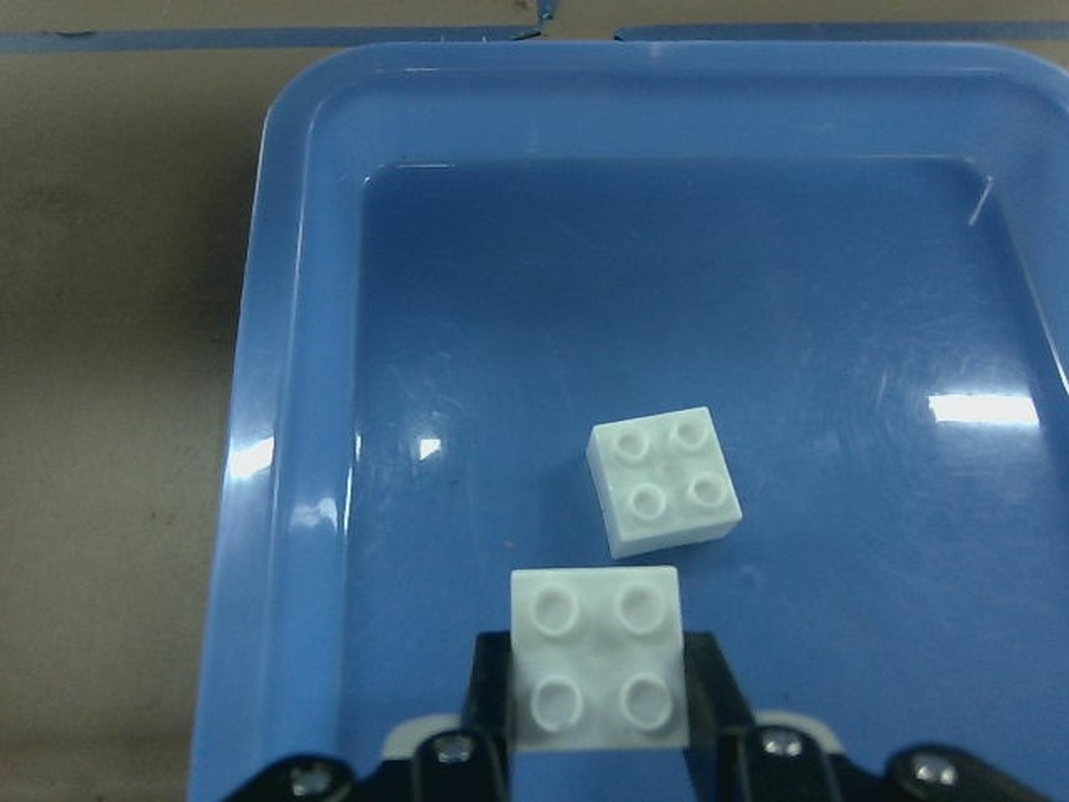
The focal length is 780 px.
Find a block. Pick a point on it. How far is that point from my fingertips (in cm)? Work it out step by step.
Where the fingertips would meet: pixel (595, 680), depth ≈ 16.0 cm
Block: pixel (658, 468), depth ≈ 20.1 cm
Ahead = object depth − fingertip depth = 20.1 − 16.0 = 4.1 cm
Right of the fingertips ≈ 1.9 cm
Down from the fingertips ≈ -4.0 cm
Distance = √(ahead² + right² + down²) = √(4.1² + 1.9² + (-4.0)²) = 6.0 cm
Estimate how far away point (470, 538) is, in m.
0.21
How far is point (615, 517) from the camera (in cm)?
19.5
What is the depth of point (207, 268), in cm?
24.4
